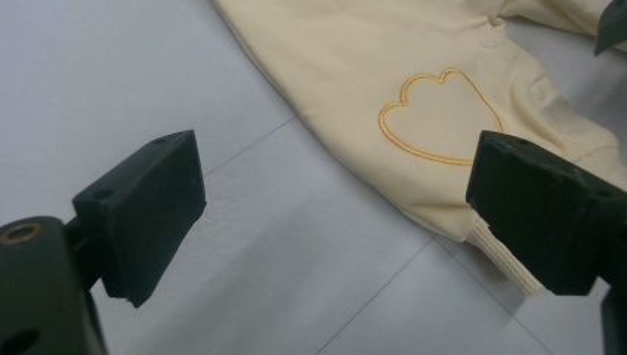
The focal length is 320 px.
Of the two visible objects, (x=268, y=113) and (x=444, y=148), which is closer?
(x=444, y=148)

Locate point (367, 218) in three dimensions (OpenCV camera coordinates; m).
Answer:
(0.025, 0.019, 0.152)

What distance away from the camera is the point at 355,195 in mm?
157

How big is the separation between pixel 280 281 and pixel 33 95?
166 millimetres

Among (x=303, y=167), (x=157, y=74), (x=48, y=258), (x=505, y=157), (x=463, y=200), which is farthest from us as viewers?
(x=157, y=74)

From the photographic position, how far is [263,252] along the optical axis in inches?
5.59

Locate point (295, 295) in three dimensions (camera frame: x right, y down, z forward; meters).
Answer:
(-0.008, 0.049, 0.135)

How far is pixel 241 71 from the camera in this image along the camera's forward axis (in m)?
0.19

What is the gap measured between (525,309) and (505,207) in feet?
0.29

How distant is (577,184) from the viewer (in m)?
0.06

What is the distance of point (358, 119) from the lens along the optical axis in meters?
0.16

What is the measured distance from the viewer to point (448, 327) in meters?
0.13

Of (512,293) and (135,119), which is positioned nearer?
(512,293)

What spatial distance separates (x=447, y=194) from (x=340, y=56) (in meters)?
0.10

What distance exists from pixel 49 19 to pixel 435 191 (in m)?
0.24

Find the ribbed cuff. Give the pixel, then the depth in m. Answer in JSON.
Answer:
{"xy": [502, 259], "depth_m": 0.127}

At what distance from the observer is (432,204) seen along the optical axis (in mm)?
141

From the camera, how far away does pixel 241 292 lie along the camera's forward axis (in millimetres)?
134

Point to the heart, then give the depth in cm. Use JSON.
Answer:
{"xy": [441, 117], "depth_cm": 15.9}
